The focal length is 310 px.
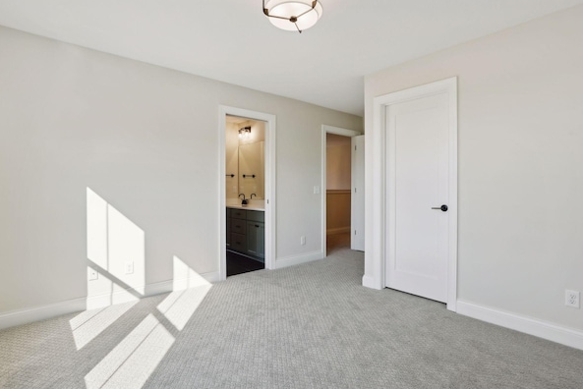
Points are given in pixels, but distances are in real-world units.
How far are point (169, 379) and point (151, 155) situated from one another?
86.3 inches

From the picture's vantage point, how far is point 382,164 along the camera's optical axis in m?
3.40

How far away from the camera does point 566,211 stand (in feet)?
7.33

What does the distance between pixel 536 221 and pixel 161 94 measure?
3631mm

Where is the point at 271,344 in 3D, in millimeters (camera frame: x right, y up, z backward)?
(-143, -1086, -2193)

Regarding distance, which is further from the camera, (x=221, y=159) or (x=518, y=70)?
(x=221, y=159)

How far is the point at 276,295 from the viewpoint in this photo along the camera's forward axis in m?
3.21

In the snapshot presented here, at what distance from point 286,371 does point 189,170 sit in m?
2.38

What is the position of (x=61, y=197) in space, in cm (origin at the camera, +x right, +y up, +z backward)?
(-203, -3, -270)

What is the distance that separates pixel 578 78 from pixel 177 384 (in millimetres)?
3347

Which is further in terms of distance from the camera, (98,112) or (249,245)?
(249,245)

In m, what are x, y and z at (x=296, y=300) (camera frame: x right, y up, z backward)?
(0.05, -1.07, -3.07)

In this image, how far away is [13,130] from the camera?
2.51 metres

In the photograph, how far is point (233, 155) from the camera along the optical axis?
6057mm

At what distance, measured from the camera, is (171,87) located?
10.9ft

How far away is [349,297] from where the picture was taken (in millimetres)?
3155

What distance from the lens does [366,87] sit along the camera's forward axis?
139 inches

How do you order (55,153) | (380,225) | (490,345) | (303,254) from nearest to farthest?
1. (490,345)
2. (55,153)
3. (380,225)
4. (303,254)

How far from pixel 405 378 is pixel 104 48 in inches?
141

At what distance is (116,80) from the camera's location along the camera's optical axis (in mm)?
2990

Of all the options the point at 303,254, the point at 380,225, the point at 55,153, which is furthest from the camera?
the point at 303,254

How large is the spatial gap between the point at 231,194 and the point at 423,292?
4094 millimetres
